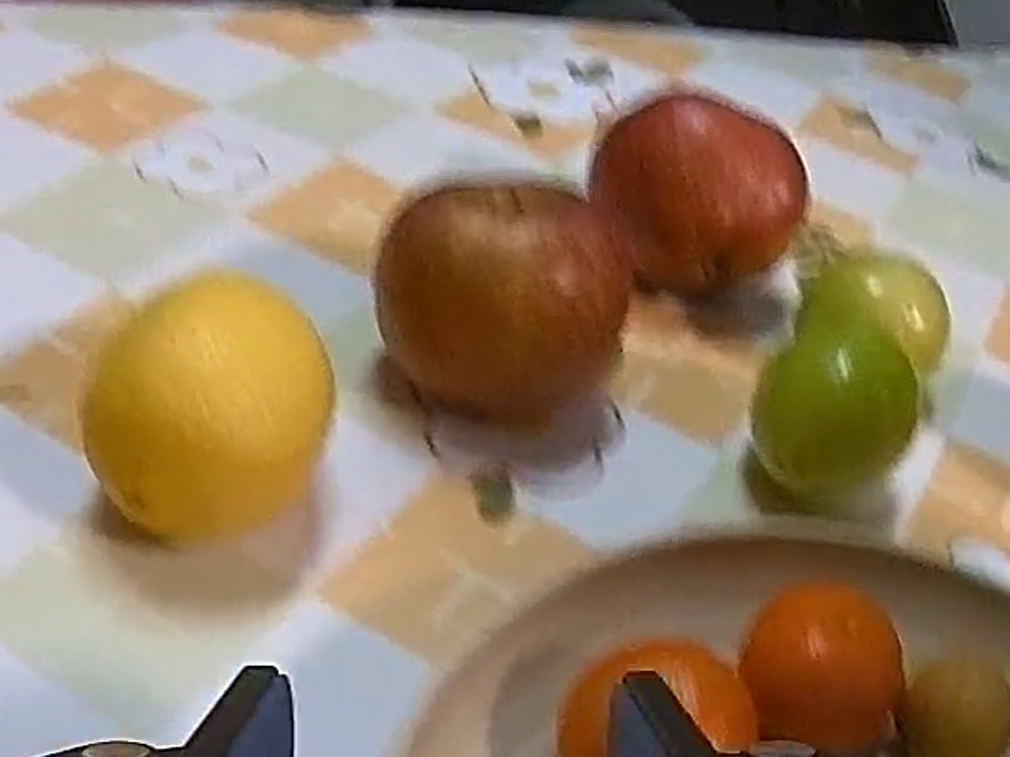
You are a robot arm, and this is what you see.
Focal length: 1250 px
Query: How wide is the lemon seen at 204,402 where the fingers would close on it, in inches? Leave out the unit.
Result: 2.3
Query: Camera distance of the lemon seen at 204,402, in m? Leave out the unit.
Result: 0.251
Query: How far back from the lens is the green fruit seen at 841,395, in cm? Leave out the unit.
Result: 30.5
